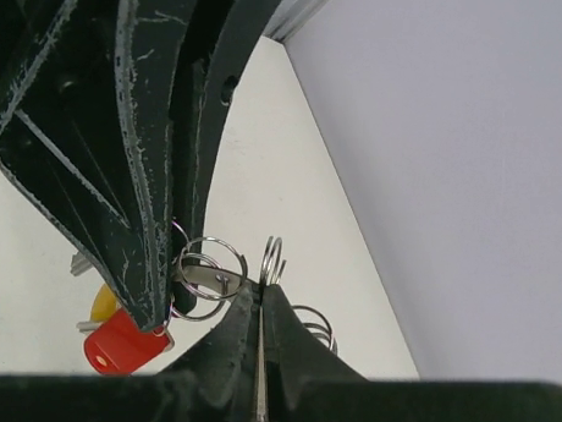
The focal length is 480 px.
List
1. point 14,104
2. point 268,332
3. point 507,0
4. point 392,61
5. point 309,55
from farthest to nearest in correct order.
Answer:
point 309,55 → point 392,61 → point 507,0 → point 14,104 → point 268,332

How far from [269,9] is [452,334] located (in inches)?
26.24

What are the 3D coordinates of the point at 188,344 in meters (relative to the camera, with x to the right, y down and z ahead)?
(-0.087, 0.125, 0.438)

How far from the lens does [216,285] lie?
5.93 inches

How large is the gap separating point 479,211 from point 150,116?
0.651m

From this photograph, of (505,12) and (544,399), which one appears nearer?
(544,399)

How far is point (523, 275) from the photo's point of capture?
25.56 inches

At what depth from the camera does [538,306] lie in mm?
636

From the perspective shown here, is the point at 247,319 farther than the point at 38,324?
No

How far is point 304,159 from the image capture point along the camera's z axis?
772mm

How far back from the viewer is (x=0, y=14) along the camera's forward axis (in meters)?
0.129

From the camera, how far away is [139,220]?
0.141 metres

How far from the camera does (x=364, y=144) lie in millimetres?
824

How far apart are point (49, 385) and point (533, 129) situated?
726 millimetres

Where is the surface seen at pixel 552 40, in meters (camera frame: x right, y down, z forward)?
(0.358, -0.223, 0.645)

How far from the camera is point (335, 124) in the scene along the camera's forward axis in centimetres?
86.5

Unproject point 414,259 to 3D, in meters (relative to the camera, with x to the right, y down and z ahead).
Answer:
(0.210, 0.078, 0.752)

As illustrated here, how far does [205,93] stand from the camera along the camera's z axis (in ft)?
0.469

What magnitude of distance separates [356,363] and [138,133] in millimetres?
546

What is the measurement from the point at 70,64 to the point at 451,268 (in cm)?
67.3

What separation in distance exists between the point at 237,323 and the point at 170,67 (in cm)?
6.8

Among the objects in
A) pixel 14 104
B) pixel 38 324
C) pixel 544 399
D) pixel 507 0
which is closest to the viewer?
pixel 544 399

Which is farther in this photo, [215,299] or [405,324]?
[405,324]
